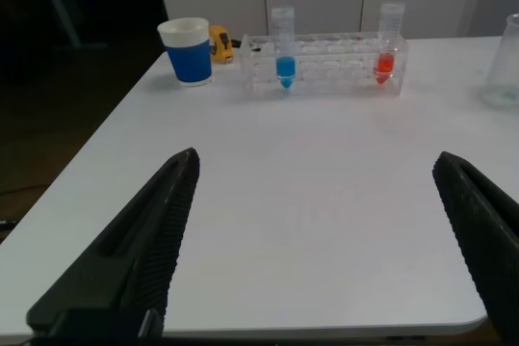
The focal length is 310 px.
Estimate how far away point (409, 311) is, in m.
0.219
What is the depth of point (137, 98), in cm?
49.0
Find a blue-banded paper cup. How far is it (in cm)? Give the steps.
Location: (184, 32)
Edge pixels: (182, 18), (186, 85)
Size in the image = √((186 − 182)² + (85 − 18)²) = 67 px
Real size ≈ 10.6 cm
Depth = focal length × real size ÷ size in the image = 310 × 10.6 ÷ 67 = 49.0 cm
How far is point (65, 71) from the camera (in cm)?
252.3
